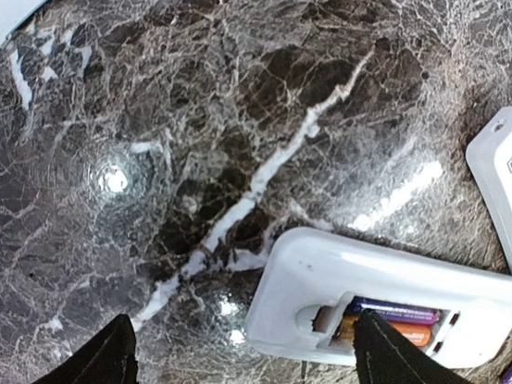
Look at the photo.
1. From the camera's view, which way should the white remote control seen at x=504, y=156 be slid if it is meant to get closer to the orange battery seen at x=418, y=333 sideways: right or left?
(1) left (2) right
(1) left
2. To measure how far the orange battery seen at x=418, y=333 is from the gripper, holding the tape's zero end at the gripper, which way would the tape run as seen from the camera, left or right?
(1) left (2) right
(2) right
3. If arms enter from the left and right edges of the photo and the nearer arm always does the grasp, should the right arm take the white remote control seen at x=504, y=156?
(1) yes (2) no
(1) yes
